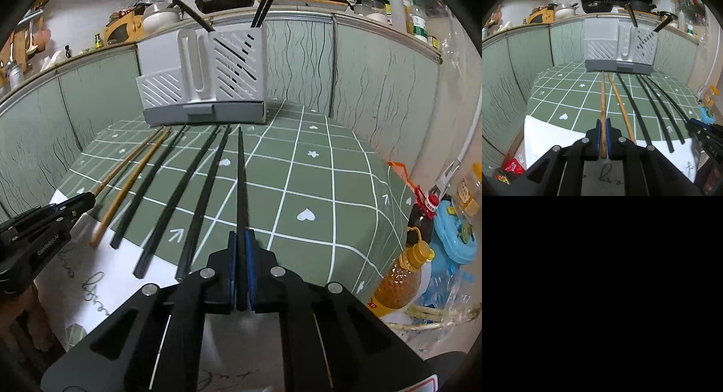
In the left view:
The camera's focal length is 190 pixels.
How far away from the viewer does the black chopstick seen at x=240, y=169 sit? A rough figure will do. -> 20 cm.
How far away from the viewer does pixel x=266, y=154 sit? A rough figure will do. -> 22 cm.
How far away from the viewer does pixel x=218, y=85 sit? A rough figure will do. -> 26 cm.
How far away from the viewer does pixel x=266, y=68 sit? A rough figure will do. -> 24 cm.
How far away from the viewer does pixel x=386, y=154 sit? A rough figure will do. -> 55 cm.
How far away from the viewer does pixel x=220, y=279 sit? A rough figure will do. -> 8 cm.
